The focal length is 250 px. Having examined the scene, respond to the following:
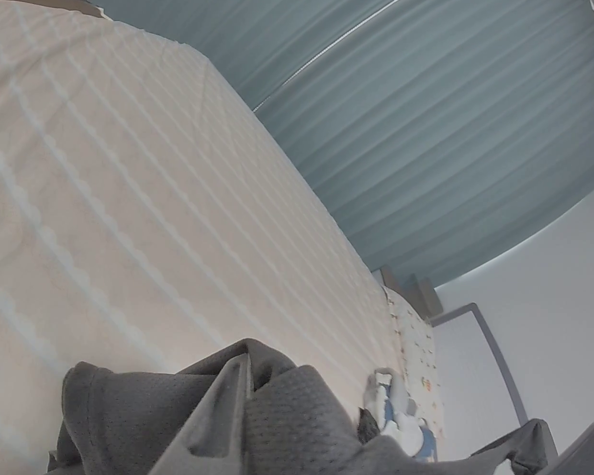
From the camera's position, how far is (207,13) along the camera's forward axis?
106.6 centimetres

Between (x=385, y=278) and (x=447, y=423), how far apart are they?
0.94 m

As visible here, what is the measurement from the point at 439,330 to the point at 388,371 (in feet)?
3.07

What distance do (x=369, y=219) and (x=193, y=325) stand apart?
142.2cm

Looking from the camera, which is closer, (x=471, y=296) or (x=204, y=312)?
(x=204, y=312)

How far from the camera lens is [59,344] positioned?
0.477ft

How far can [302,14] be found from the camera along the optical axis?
1.05m

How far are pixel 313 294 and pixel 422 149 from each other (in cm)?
116.5

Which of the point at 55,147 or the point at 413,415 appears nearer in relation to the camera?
the point at 55,147

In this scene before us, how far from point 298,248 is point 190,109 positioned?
0.47m

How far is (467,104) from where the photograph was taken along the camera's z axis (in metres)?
1.16

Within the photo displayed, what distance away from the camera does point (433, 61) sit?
109.1 cm

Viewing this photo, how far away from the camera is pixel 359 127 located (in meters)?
1.32

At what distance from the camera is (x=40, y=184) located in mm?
181

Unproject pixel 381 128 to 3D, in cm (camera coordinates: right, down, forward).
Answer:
(48.2, -59.9, 130.5)

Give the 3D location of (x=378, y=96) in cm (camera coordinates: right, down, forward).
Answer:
(46.1, -75.3, 122.6)

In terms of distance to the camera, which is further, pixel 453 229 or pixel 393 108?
pixel 453 229

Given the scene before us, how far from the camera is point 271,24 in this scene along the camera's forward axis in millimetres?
1091

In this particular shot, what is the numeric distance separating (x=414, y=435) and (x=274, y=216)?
68.0 centimetres

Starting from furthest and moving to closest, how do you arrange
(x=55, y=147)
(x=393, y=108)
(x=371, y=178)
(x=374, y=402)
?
(x=371, y=178) → (x=393, y=108) → (x=374, y=402) → (x=55, y=147)

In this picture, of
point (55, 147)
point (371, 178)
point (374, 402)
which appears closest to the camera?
point (55, 147)

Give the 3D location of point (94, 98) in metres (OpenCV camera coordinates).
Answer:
(-0.332, -0.237, 0.294)

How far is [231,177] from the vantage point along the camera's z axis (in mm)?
566
